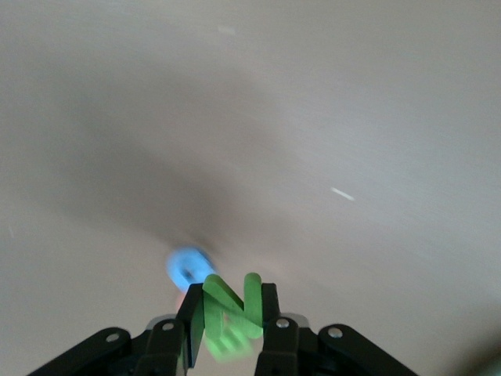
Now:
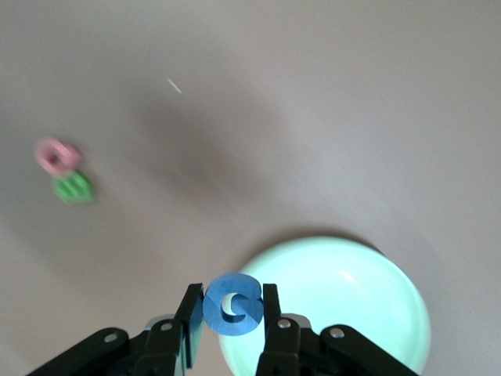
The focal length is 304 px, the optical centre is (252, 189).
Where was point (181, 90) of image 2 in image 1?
[355, 202]
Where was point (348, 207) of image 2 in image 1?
out of view
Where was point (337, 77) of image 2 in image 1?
out of view
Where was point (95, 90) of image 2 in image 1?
[240, 223]
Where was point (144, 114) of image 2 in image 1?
[310, 240]
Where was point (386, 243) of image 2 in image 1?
out of view
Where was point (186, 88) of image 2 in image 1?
[362, 197]
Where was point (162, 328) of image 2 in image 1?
on the gripper
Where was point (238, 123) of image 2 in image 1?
[433, 226]
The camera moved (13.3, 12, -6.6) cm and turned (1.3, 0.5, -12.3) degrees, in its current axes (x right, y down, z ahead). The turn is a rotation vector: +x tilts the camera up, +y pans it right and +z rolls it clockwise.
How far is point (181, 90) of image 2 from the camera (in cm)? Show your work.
Match in image 1: (355, 202)
Lens distortion: small
Without the rotation = (355, 202) rotated by (-1.3, -0.5, 12.3) degrees = (346, 230)
Shift in x = 346 − 181 = 165 px
Pixels from centre = 346 − 252 = 94 px
Depth = (focal length × move right − pixels from centre × move ahead) / shift = (304 × 13.3 − 94 × (-6.6)) / 165 = (4043.2 − (-620.4)) / 165 = 4663.6 / 165 = 28.3 cm
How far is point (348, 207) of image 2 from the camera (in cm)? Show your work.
Match in image 1: out of view, so can't triangulate
Depth ≈ 29.3 cm
